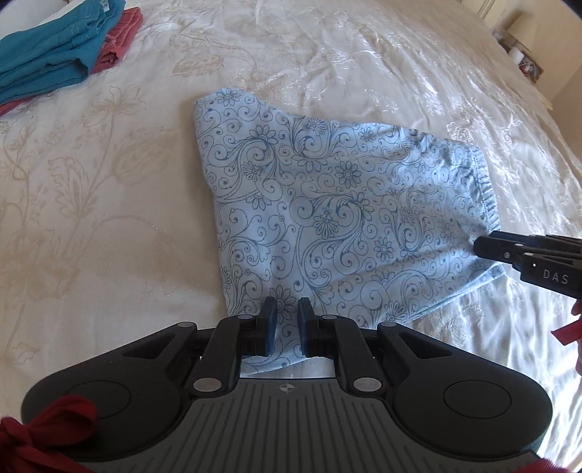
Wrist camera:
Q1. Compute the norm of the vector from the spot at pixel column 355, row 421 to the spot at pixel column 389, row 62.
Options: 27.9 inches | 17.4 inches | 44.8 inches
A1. 17.4 inches

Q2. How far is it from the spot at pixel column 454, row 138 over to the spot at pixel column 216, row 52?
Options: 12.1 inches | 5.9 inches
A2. 12.1 inches

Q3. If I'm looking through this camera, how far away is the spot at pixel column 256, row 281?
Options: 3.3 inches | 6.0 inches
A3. 6.0 inches

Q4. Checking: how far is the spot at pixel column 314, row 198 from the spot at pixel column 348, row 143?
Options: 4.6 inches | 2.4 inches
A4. 2.4 inches

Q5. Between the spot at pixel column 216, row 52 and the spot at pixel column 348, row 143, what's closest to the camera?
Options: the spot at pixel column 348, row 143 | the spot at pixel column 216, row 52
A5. the spot at pixel column 348, row 143

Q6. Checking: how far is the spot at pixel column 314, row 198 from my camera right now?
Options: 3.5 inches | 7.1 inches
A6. 7.1 inches

